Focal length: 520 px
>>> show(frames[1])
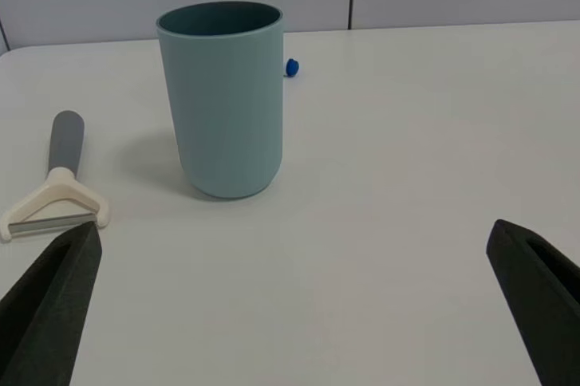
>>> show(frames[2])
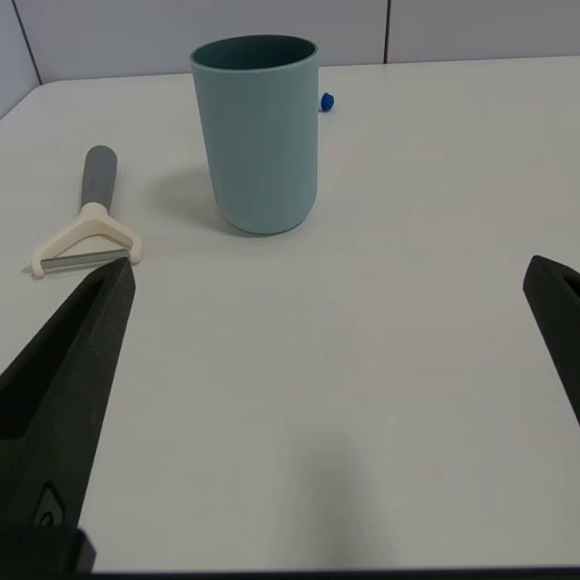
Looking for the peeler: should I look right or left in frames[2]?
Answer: left
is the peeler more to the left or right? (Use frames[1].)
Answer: left
